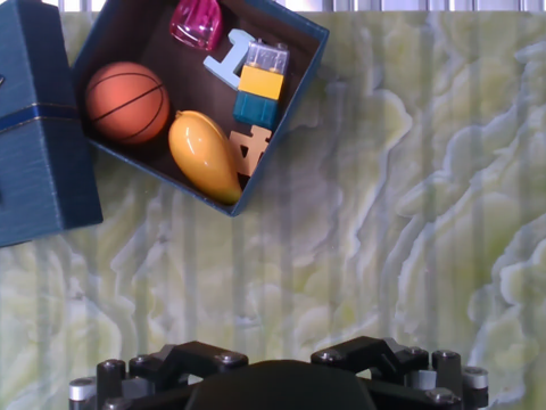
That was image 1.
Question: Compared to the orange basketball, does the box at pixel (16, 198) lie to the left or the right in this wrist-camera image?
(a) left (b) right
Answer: (a)

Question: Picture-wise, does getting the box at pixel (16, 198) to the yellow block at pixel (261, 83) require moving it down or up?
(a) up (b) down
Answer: (a)

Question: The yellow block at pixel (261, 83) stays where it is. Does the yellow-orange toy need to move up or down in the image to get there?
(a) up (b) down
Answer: (a)

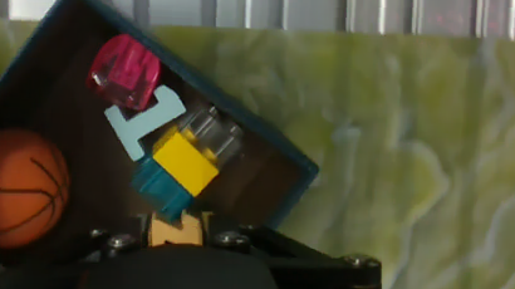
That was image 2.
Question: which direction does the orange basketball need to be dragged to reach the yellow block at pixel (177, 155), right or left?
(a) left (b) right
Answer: (b)

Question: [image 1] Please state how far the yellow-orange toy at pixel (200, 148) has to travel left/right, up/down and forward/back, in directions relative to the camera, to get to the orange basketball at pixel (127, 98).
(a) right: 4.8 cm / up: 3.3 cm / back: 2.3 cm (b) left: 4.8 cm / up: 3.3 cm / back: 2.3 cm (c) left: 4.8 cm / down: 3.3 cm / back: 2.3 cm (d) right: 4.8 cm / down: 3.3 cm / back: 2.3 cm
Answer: (b)

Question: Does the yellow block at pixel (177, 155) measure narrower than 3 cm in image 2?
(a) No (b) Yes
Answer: (b)

